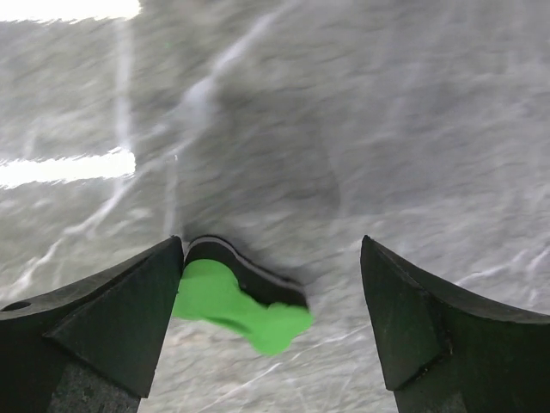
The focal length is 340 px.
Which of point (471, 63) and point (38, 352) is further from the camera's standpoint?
point (471, 63)

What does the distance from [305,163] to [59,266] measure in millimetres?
122

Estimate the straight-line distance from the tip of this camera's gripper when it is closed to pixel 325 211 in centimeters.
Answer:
3.3

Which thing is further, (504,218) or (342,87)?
(504,218)

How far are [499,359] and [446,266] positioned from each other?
0.505 ft

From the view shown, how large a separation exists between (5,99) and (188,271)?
0.092m

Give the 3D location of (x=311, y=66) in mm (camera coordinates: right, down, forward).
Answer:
(11, -52, 127)

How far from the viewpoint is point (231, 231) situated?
15.9cm

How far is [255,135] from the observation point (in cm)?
13.8

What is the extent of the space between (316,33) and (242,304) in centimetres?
11.9

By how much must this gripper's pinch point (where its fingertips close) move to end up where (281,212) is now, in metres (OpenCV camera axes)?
(0.005, -0.015, 0.009)

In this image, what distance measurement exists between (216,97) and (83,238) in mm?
87

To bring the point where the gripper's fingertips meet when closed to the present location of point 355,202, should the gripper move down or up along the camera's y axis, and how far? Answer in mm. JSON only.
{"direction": "up", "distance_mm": 19}

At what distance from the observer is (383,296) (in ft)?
0.375

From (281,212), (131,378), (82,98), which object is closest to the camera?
(131,378)

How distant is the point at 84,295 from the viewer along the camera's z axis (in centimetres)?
8.3

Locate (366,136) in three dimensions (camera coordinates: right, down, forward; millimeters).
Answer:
(37, -29, 146)

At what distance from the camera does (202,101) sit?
0.128m

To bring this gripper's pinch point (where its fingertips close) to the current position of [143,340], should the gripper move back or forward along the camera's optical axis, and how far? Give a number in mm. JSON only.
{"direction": "back", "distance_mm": 41}

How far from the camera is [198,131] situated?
13.3 centimetres

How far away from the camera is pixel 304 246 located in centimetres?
17.1

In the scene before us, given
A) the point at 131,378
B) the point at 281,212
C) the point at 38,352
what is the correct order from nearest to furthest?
the point at 38,352 < the point at 131,378 < the point at 281,212

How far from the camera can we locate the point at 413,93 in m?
0.139

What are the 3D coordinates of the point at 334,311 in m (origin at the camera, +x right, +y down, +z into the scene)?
(0.031, 0.063, 0.199)

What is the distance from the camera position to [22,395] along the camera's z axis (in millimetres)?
63

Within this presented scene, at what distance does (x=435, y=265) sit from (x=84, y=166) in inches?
7.25

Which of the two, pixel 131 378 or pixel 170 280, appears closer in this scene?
pixel 131 378
